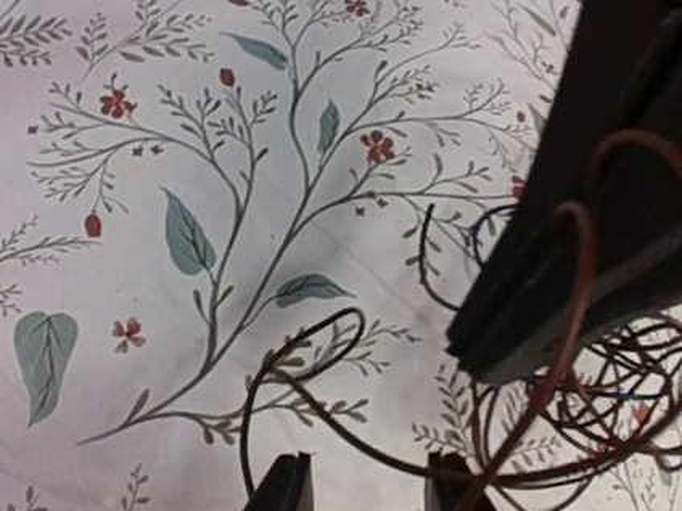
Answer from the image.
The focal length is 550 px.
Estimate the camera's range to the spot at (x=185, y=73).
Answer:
8.0 in.
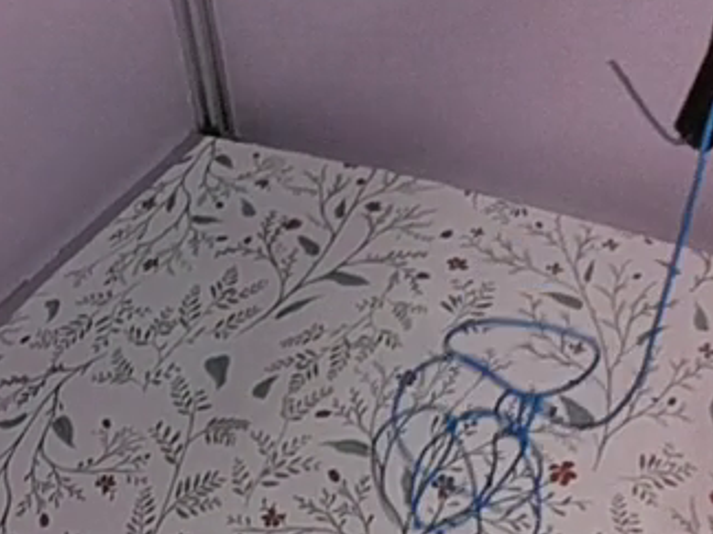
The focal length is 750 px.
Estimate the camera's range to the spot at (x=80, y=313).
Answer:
22.7 in.
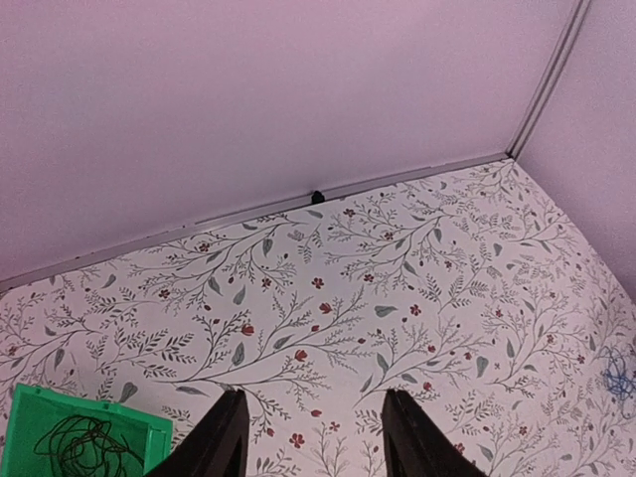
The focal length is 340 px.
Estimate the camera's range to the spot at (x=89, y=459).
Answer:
10.6 in.
